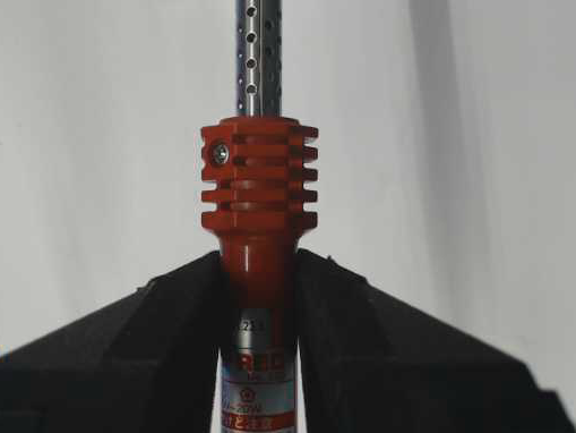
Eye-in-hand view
camera distance the point at <530, 59> minus the soldering iron seen at <257, 303>:
10.3 centimeters
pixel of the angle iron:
not in this picture
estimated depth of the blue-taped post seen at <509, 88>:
blue-taped post not visible
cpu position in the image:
cpu not found
